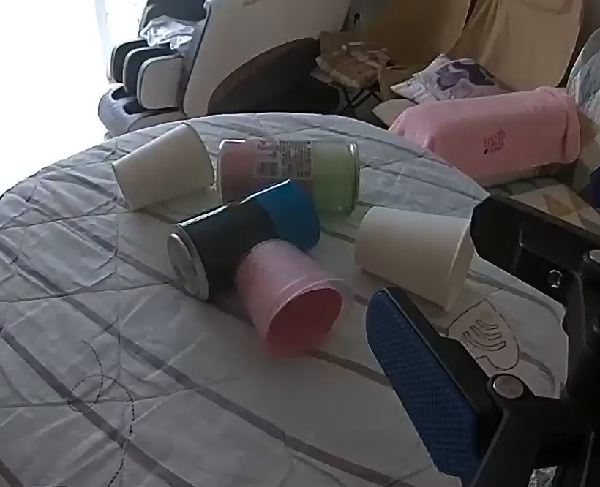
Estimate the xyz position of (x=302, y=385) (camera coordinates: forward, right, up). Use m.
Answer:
(0.291, 0.006, -0.094)

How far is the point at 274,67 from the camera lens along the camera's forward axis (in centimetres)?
186.4

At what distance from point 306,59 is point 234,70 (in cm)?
40.5

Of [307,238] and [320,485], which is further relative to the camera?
[307,238]

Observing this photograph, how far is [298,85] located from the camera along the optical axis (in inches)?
79.75

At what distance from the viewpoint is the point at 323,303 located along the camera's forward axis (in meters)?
0.298

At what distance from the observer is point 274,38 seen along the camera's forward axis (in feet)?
5.838

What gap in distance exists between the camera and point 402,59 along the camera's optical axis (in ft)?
6.248

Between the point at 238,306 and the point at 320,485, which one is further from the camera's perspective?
the point at 238,306

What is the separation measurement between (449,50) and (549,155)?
2.386 ft

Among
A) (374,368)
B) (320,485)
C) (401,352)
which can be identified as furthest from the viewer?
(374,368)

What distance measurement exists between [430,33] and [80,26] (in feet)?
7.293

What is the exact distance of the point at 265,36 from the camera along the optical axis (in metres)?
1.750

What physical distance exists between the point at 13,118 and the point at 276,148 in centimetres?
246.9

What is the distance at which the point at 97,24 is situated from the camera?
2.378 meters

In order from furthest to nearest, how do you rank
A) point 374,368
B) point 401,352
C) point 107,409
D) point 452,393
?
point 374,368 > point 107,409 > point 401,352 > point 452,393

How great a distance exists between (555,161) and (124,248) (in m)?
1.176

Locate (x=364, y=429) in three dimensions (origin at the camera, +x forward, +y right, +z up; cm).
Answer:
(26.7, 4.6, -11.7)

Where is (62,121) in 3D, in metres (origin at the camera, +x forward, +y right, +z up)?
(2.144, -1.283, 0.650)

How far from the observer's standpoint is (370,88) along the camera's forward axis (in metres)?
1.692

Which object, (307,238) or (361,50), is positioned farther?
(361,50)

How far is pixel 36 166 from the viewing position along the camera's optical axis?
1781 mm

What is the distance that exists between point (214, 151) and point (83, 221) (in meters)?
0.184
